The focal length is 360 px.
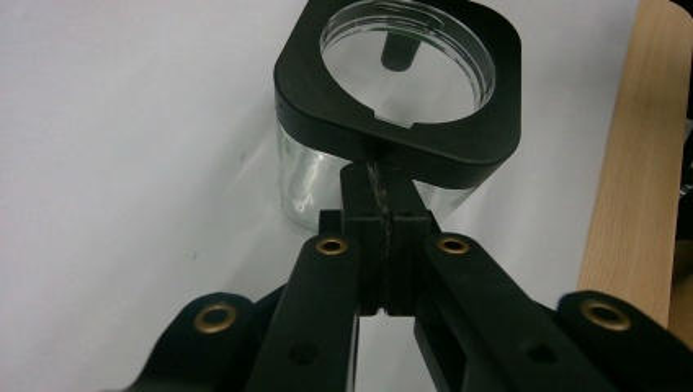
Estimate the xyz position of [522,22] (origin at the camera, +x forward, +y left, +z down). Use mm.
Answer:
(277, -138, -137)

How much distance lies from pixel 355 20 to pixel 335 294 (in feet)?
0.30

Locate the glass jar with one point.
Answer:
[303, 185]

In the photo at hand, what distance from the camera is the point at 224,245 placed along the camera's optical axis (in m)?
0.16

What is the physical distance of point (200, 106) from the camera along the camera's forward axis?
0.629 ft

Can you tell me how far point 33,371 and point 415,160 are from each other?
6.01 inches

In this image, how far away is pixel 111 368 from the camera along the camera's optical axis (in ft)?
0.43

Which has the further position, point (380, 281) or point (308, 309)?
point (380, 281)

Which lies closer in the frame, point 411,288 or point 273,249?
point 411,288

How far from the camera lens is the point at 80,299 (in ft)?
0.46

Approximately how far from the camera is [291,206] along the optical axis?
15.6 cm

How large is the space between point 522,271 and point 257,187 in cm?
13.7

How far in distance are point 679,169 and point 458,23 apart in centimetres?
22.1

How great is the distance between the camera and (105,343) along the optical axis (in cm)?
13.4

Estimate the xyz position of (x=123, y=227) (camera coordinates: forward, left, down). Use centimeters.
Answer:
(15.5, 9.8, 1.4)

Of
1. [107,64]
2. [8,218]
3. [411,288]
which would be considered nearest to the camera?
[411,288]

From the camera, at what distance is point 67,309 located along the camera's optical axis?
0.14m

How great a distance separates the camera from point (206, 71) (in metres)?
0.20
